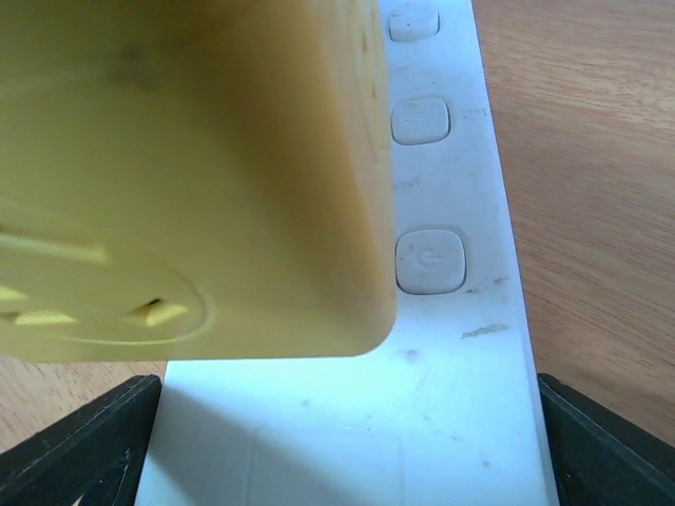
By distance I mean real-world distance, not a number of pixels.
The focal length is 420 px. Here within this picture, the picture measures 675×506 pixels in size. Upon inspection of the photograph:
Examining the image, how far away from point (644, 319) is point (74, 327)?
0.413ft

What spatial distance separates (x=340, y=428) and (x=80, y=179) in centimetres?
5.7

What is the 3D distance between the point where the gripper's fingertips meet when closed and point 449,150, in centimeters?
6.4

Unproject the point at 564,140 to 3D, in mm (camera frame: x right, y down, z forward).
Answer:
(74, -35, 133)

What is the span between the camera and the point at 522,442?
67mm

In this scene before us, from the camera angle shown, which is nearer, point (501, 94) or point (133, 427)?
point (133, 427)

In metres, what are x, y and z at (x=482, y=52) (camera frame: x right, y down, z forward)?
(0.058, -0.077, 0.160)

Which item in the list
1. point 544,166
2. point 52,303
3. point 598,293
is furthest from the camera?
point 544,166

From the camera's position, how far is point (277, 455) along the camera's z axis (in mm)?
73

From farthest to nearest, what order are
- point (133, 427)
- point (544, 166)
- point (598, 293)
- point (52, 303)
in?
point (544, 166) → point (598, 293) → point (133, 427) → point (52, 303)

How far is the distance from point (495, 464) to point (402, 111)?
83mm

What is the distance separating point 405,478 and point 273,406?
0.086 ft

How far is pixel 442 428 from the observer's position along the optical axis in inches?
2.75

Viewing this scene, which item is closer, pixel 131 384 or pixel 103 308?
pixel 103 308

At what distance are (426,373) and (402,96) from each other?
7.4cm

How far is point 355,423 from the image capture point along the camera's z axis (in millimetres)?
73

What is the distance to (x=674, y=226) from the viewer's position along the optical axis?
0.113m

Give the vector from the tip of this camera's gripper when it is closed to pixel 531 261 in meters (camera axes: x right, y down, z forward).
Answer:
(0.055, -0.030, 0.021)

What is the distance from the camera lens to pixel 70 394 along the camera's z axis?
5.03 inches

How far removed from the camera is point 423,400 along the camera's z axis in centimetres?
7.2

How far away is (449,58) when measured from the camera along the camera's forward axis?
115mm

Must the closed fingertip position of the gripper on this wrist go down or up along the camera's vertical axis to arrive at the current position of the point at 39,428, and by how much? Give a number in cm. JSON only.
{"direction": "down", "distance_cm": 2.1}

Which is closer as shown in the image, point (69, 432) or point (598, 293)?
point (69, 432)

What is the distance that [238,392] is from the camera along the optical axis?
80mm

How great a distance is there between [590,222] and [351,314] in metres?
0.090

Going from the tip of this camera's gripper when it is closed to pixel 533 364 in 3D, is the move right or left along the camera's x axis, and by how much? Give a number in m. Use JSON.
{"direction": "right", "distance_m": 0.035}

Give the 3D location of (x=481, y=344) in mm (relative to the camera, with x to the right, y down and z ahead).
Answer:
(27, 17, 75)
